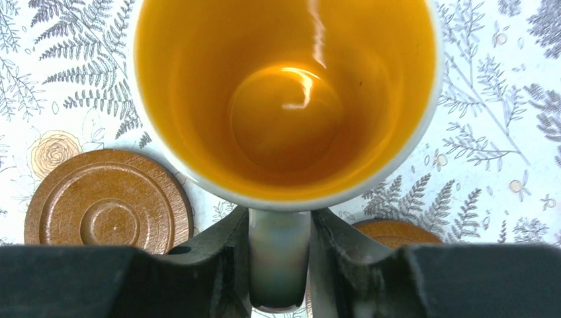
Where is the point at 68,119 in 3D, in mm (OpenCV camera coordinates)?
(-155, -31, 205)

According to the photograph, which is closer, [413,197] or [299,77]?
[299,77]

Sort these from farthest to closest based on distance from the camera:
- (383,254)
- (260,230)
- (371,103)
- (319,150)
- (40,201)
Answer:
(40,201)
(319,150)
(371,103)
(260,230)
(383,254)

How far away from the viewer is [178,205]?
0.193m

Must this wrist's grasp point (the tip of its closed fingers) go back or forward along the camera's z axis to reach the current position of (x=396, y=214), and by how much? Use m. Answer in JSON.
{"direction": "forward", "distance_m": 0.052}

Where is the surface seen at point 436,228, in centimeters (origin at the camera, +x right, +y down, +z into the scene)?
(10.8, 4.7, 20.2)

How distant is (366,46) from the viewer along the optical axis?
107 millimetres

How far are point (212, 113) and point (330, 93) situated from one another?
0.060 meters

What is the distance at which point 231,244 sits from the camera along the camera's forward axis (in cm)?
8.6

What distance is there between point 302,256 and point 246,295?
2.9 cm

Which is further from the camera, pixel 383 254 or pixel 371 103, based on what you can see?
pixel 371 103

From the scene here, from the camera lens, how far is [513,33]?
20.7 cm

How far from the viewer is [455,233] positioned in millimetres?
201

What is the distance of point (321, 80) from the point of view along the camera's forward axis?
0.474 feet

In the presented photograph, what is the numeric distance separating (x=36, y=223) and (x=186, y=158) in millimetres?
184

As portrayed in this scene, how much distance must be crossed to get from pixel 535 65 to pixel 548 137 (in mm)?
53

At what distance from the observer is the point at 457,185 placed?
7.98 inches

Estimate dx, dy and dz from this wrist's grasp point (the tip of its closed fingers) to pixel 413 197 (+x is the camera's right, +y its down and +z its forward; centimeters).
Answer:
(9.3, 0.6, 5.3)

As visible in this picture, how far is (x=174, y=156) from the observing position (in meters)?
0.075

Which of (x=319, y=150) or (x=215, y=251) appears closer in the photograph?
(x=215, y=251)

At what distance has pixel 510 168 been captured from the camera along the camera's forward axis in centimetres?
20.3

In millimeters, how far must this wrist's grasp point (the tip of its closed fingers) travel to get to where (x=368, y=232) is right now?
77

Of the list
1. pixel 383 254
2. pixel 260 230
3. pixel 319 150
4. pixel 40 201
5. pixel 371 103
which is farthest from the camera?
pixel 40 201

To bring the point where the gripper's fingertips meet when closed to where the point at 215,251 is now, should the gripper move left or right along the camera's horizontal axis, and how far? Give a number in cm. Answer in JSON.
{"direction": "left", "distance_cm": 1.7}

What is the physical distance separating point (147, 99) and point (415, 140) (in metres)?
0.073

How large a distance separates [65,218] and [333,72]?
199 mm

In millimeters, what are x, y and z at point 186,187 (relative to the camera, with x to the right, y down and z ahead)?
(-69, 18, 203)
